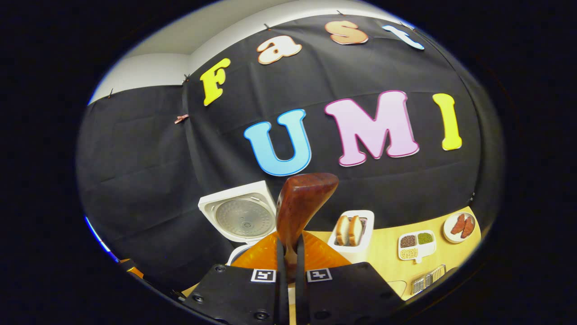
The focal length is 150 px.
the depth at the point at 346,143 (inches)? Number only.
22
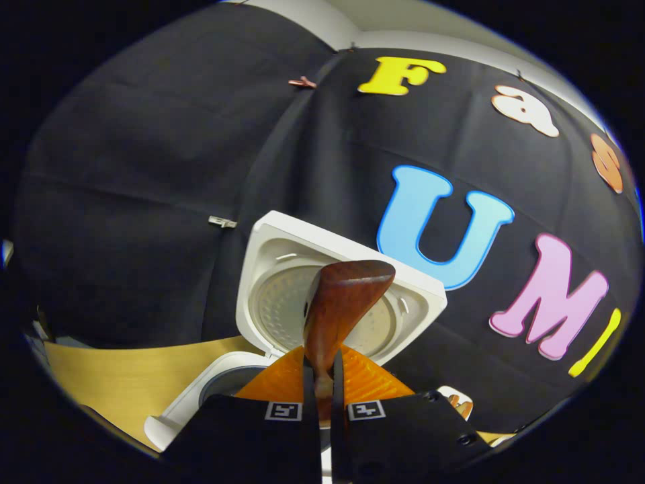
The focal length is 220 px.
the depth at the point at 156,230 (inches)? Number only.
29
